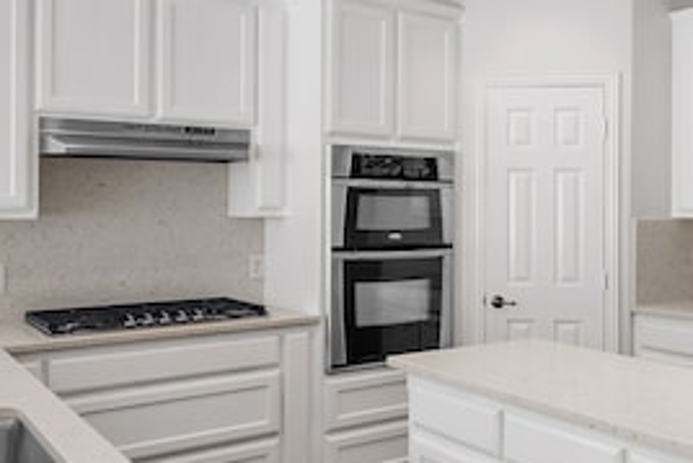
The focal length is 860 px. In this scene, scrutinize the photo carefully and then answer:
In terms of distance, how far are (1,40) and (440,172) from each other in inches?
76.2

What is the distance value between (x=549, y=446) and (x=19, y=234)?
100 inches

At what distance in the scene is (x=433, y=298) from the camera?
13.6 feet

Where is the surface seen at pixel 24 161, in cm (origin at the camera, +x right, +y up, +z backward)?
(-120, 27, -346)

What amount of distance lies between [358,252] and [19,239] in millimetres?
1396

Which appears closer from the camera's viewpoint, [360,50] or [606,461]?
[606,461]

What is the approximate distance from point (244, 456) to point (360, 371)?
62cm

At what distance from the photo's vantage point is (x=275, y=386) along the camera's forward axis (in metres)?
3.75

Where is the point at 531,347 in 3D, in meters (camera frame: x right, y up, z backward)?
(0.60, -0.38, -2.75)

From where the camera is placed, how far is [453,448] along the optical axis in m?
2.41

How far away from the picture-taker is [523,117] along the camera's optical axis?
162 inches

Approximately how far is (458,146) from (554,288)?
839 mm

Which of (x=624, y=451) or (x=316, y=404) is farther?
(x=316, y=404)

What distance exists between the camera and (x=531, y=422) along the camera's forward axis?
7.02ft

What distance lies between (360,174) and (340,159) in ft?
0.41

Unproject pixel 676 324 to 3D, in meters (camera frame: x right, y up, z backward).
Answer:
(1.53, -0.43, -3.83)

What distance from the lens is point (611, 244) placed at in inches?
158

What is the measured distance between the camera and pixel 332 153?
384cm

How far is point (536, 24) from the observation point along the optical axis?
13.4ft

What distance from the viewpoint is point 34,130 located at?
3.48 m
